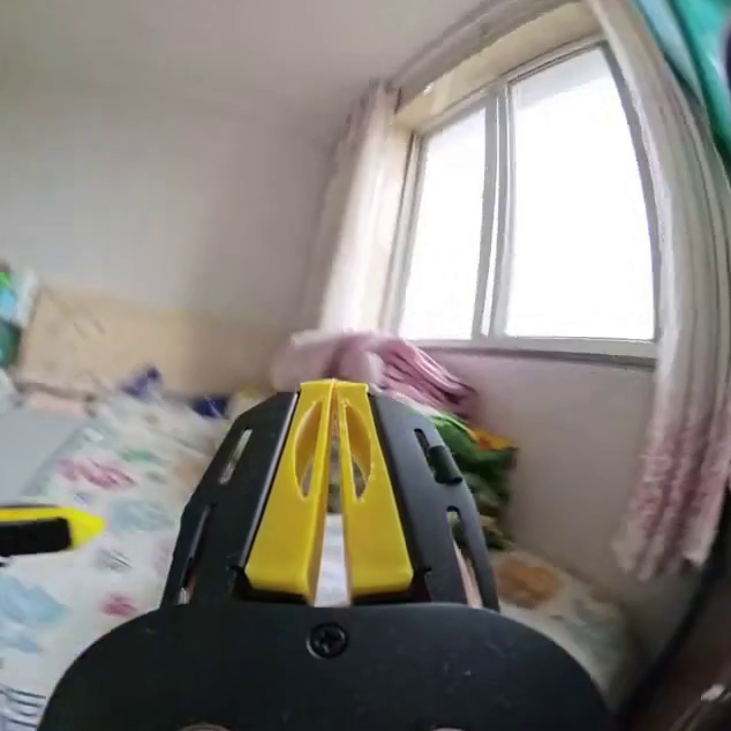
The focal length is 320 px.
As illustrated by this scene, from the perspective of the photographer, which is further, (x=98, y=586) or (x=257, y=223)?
(x=257, y=223)

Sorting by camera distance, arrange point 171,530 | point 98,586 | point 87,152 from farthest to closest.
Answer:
1. point 87,152
2. point 171,530
3. point 98,586

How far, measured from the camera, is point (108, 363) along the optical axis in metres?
2.264

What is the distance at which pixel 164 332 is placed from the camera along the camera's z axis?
2471 mm

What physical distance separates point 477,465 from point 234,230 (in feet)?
8.842

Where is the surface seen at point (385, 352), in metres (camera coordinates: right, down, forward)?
(0.073, -0.048, 1.162)

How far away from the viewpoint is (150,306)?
7.853 feet

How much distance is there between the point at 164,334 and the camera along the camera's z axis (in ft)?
8.108

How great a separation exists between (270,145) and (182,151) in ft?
2.740

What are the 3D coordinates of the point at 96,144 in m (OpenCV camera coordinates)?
(-2.437, -2.160, 1.965)

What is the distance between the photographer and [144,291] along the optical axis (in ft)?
7.737

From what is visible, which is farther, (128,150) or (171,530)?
(128,150)

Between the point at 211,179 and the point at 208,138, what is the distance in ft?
1.494

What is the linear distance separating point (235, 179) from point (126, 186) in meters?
1.025

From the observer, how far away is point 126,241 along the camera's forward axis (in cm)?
223.7

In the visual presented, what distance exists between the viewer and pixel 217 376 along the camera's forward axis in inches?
106.29

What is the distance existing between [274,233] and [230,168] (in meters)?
0.773

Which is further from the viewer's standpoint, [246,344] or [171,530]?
[246,344]

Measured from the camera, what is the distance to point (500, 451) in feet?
3.620

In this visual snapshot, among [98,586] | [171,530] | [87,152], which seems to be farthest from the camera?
[87,152]

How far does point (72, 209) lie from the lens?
1971mm

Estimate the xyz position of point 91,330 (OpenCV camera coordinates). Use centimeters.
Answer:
(-235.7, -35.1, 218.1)

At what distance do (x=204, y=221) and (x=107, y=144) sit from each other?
53.06 inches
